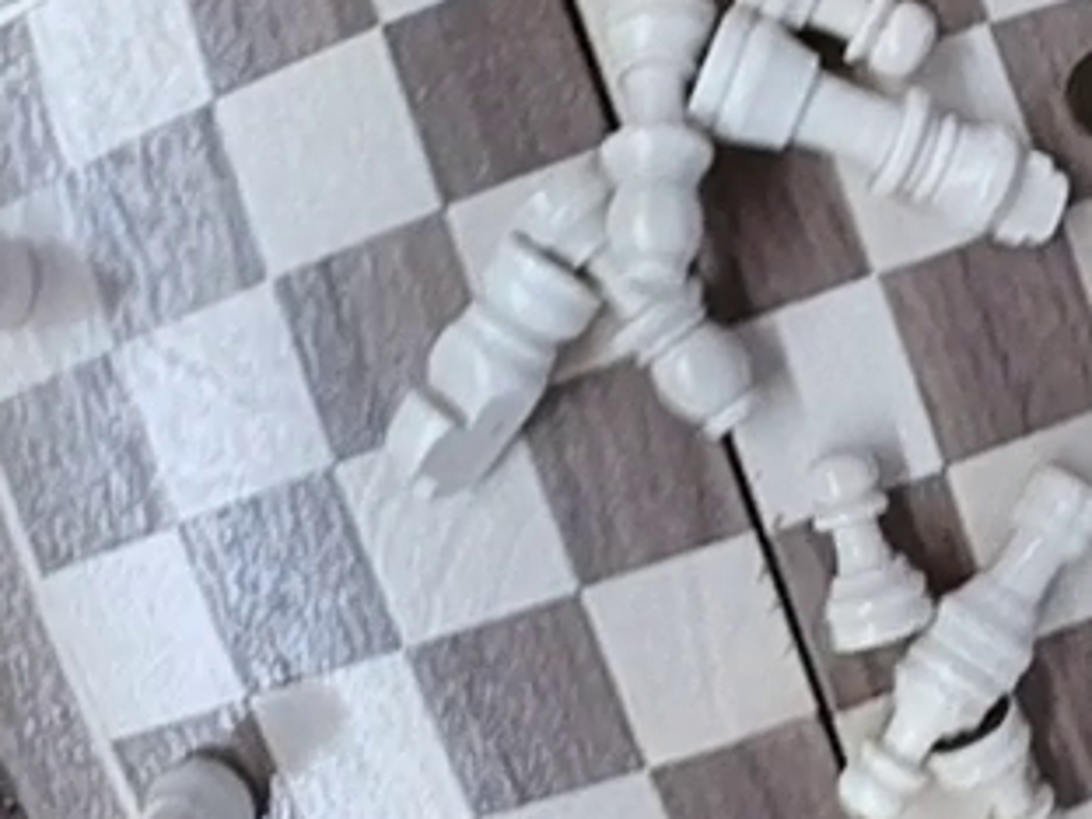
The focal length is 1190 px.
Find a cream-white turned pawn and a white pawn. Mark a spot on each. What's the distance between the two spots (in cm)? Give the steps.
Cream-white turned pawn: at (761, 96), depth ~ 15.5 cm
White pawn: at (201, 813), depth ~ 17.0 cm
Difference in the image plane ~ 13.7 cm
Depth difference = 17.0 - 15.5 = 1.5 cm
Distance = sqrt(difference in the image plane**2 + depth difference**2) = sqrt(13.7**2 + 1.5**2) = 13.8 cm
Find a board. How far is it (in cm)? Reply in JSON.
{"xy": [533, 708], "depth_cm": 18.0}
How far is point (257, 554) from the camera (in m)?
0.18
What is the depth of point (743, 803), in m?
0.18
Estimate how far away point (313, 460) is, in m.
0.18
